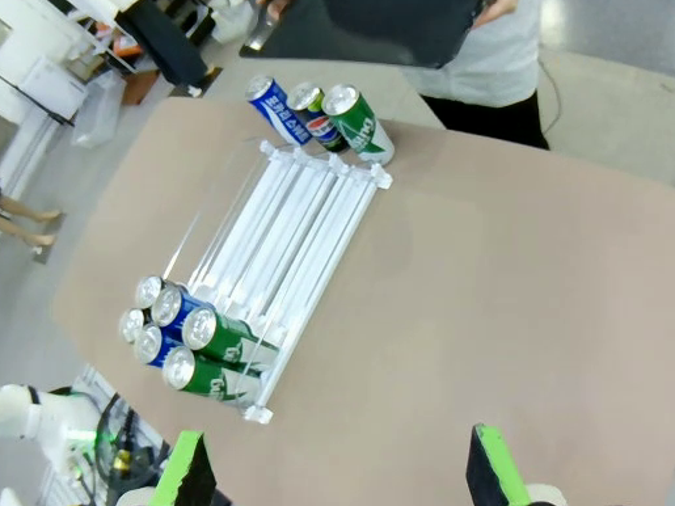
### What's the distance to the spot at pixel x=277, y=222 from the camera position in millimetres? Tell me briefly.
725 mm from the camera.

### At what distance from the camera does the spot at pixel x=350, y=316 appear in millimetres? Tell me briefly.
Estimated at 610 mm.

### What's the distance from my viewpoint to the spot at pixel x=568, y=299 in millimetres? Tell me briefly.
Roughly 491 mm.

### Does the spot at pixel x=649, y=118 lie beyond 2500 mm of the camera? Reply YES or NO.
NO

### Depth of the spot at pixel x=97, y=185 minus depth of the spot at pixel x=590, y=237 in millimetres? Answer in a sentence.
The gap is 2370 mm.

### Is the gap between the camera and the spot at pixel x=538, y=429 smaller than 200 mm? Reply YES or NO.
NO

